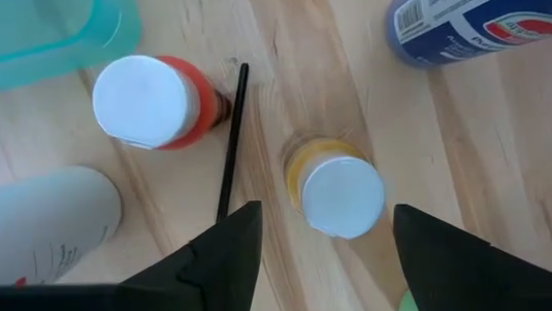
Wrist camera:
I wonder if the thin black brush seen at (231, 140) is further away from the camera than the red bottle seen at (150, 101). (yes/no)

yes

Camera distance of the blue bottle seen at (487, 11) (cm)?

Roughly 10.9 cm from the viewpoint.

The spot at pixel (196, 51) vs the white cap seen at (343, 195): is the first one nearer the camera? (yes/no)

no

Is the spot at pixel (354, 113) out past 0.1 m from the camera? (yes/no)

yes

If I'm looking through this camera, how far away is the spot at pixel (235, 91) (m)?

Roughly 0.198 m.

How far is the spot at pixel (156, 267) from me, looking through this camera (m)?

It's roughly 0.067 m from the lens.

